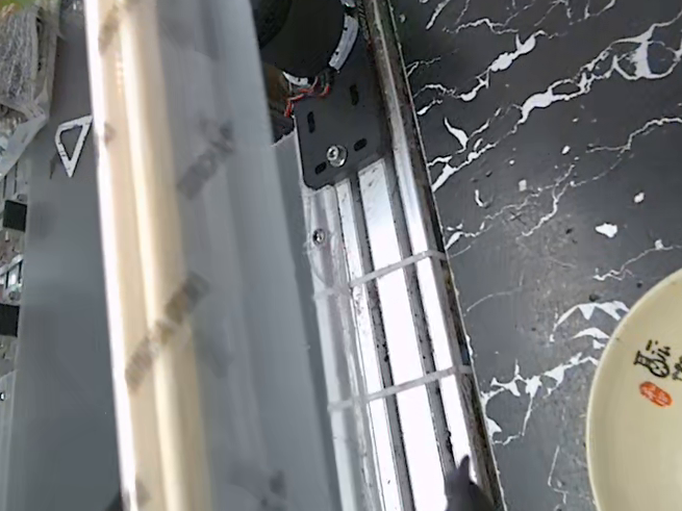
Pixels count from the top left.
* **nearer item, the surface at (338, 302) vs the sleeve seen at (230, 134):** the sleeve seen at (230, 134)
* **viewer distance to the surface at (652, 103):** 33.8 centimetres
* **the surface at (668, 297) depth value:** 30.9 centimetres
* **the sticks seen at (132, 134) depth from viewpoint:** 7.9 centimetres
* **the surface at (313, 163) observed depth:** 47.5 centimetres
